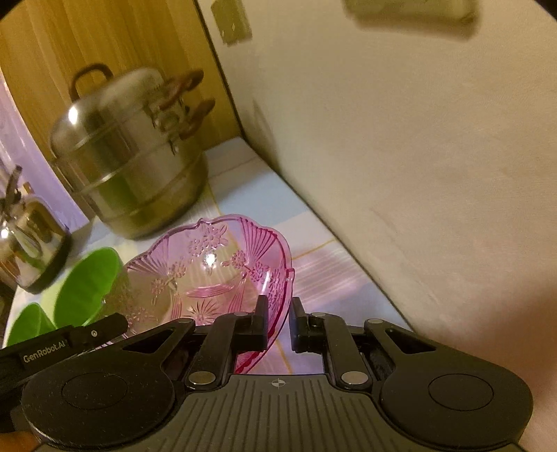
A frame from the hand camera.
Which is nearer in depth, the spot at <151, 374> or the spot at <66, 301>? Answer in a sentence. The nearer to the camera, of the spot at <151, 374> and the spot at <66, 301>, is the spot at <151, 374>.
What's the range from the camera to the spot at <154, 309> in centimetres? Answer in a sentence. The camera depth at the spot at <154, 309> is 19.6 cm.
depth check: the spot at <349, 345> beyond the spot at <378, 221>? No.
Report the depth value at the spot at <338, 114>. Measure in centimetres. Answer in a sentence. Seen from the camera, the spot at <338, 114> lies at a depth of 19.6 cm.
Report the depth value at the spot at <237, 286>. Measure in centimetres. Answer in a sentence. From the viewpoint of this photo, the spot at <237, 286> is 19.9 cm away.
